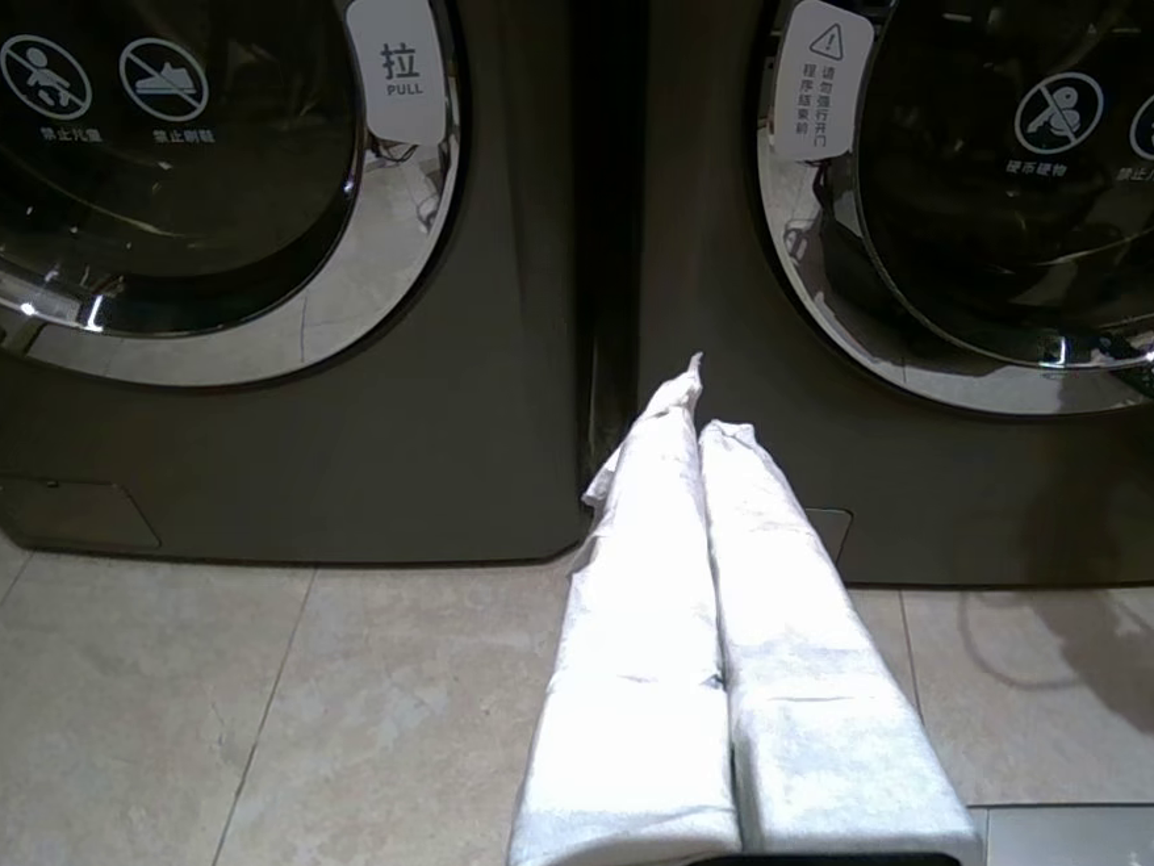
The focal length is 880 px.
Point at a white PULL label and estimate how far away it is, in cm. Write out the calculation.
Location: (823, 57)
Endpoints: (776, 74), (858, 91)
Size in pixels = sqrt((858 - 776)**2 + (91 - 74)**2) = 84 px
True size ~ 5.4 cm
Depth = focal length * true size / size in pixels = 880 * 5.4 / 84 = 56.6 cm
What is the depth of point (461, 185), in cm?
63.3
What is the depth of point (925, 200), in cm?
62.1
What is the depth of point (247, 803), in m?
0.837
